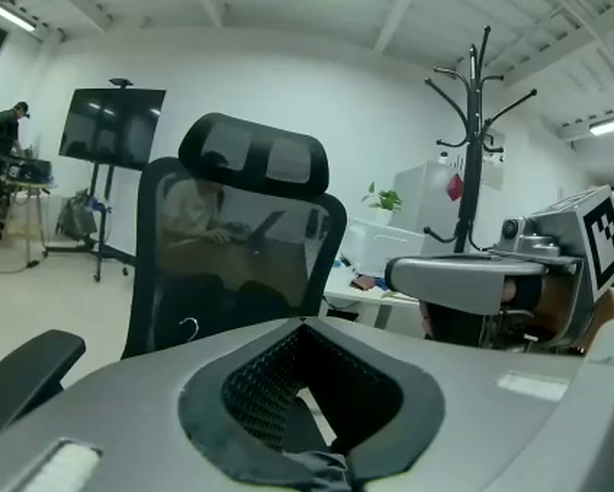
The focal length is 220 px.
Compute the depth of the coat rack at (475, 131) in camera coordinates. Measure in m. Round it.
0.5 metres
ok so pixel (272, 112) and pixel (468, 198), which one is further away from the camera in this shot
pixel (272, 112)
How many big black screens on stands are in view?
One
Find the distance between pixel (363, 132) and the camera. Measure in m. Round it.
1.7 metres
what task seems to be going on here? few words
Unclear; gripper isn't visibly handling anything
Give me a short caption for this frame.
Wrist-camera view of a white-walled office
